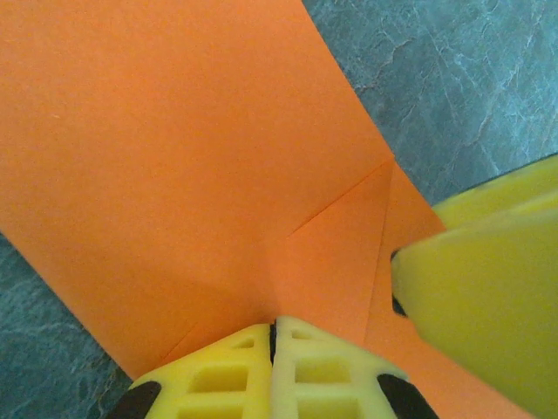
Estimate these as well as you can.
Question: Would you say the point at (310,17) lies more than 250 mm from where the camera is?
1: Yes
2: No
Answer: 2

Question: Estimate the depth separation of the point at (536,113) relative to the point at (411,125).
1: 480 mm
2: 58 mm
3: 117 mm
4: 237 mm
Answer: 2

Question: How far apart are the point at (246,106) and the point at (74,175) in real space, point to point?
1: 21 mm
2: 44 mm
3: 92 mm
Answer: 2

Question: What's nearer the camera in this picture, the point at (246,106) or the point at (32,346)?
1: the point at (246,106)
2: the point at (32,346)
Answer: 2

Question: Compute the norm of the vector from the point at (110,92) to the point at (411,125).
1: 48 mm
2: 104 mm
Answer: 2

